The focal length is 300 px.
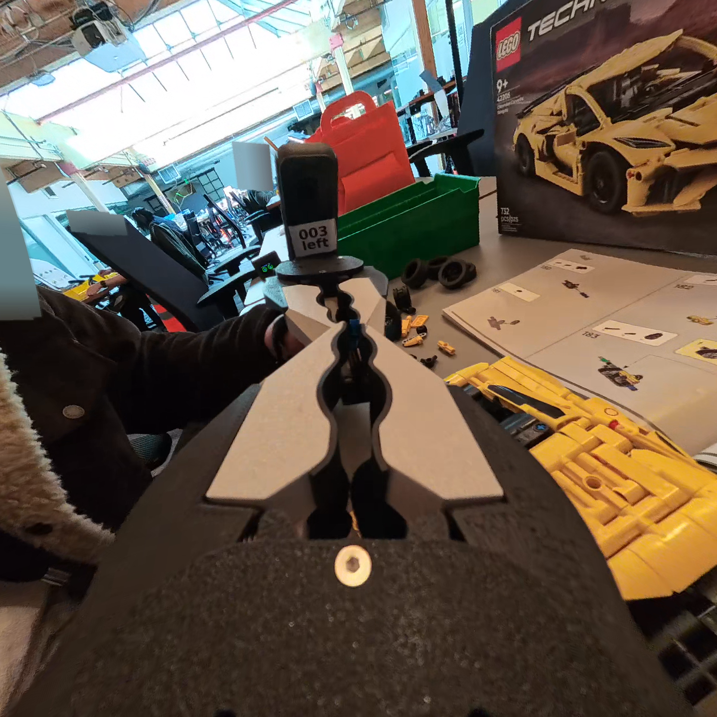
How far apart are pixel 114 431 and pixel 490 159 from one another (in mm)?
1328

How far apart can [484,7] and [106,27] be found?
16.531ft

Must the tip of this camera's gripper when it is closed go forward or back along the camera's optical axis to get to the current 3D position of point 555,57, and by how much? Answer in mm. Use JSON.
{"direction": "forward", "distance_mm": 183}

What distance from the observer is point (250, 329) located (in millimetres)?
324

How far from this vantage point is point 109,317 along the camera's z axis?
370 millimetres

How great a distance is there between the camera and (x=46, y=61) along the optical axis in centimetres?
330.7

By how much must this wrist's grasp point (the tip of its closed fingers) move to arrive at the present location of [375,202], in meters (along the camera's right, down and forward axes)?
(0.038, -0.321, 0.497)

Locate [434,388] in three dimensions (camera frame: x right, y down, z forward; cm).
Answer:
(2.4, 0.9, 9.4)

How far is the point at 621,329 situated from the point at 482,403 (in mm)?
161

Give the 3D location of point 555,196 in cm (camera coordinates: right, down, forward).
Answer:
(26.5, -21.8, 40.5)

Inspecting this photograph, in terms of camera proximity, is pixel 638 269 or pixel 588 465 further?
pixel 638 269

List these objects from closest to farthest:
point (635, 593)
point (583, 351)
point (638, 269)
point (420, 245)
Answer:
point (635, 593) → point (583, 351) → point (638, 269) → point (420, 245)

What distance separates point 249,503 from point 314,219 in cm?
23.2

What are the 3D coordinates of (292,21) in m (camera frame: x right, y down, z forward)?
(-1.070, -5.470, 4.882)

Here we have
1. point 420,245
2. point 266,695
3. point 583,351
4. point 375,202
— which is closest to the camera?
point 266,695

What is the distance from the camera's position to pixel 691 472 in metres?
0.117

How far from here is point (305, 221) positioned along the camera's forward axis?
0.243 metres

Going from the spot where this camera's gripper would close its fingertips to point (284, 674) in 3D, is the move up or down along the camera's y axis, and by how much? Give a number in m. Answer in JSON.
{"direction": "down", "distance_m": 0.056}

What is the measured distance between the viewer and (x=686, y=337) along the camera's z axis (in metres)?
0.222

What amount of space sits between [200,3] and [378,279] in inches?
266.29

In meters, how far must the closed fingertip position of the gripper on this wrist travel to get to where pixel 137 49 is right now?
5.452

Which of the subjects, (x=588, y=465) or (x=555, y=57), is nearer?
(x=588, y=465)

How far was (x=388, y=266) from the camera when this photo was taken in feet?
1.729

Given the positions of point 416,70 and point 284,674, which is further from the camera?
point 416,70

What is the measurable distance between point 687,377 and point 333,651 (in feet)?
0.876

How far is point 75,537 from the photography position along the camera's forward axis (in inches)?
8.86

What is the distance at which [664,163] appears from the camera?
294 millimetres
